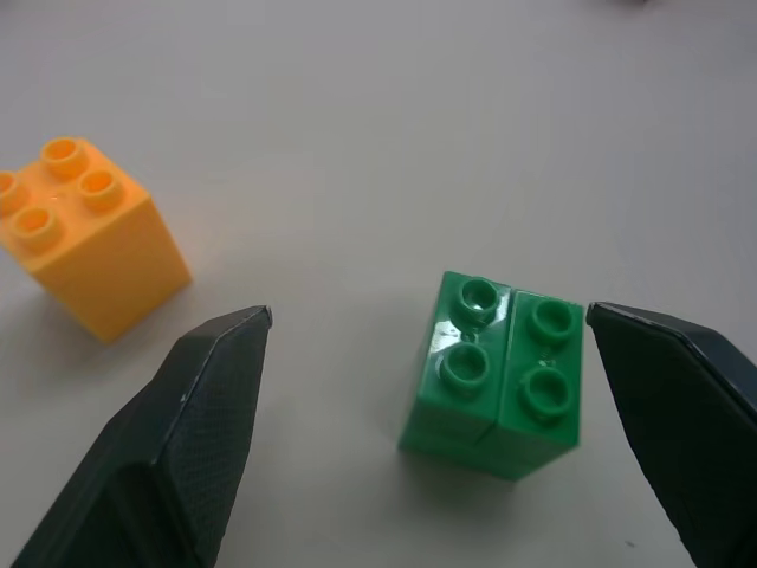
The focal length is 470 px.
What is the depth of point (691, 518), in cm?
6.8
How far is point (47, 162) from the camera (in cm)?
10.5
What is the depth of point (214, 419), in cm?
6.8
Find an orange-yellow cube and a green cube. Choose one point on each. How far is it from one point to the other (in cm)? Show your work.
Orange-yellow cube: pixel (84, 249), depth ≈ 10.0 cm
Green cube: pixel (498, 372), depth ≈ 8.8 cm
Offset in the image plane ≈ 9.0 cm
Depth offset = 10.0 - 8.8 = 1.2 cm
Total distance = sqrt(offset in the image plane^2 + depth offset^2) = sqrt(9.0^2 + 1.2^2) = 9.1 cm
